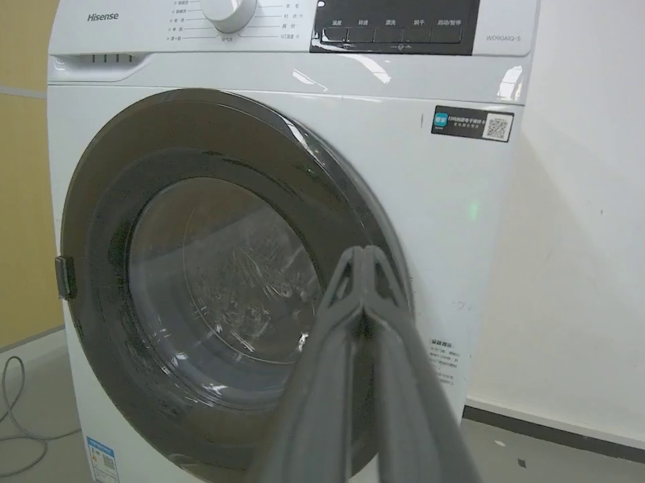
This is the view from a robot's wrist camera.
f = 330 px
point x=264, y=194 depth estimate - 14.1in.
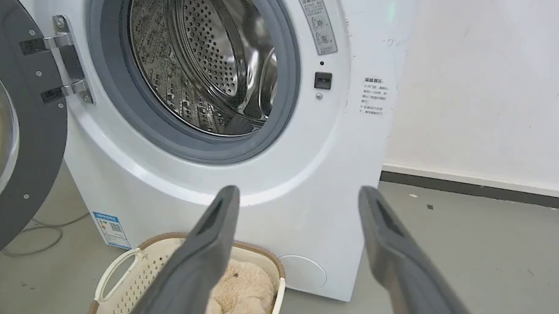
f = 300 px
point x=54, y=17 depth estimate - 18.8in.
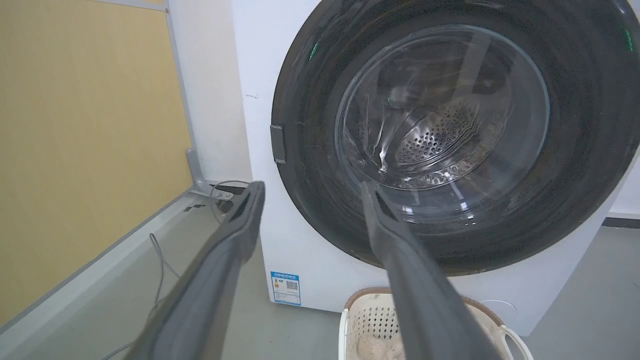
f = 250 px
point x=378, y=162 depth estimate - 17.8in.
